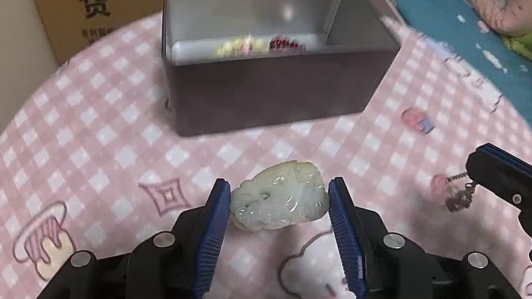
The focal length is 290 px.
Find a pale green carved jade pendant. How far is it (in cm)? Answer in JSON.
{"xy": [278, 198], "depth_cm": 11.8}
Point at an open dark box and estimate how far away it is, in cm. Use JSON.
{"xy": [271, 55], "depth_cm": 14.4}
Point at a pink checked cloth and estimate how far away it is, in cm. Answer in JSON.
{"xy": [102, 156], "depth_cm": 16.1}
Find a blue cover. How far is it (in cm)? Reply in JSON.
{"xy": [492, 43], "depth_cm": 100.2}
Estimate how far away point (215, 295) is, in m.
0.128
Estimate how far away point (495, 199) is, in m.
0.193
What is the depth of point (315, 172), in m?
0.126
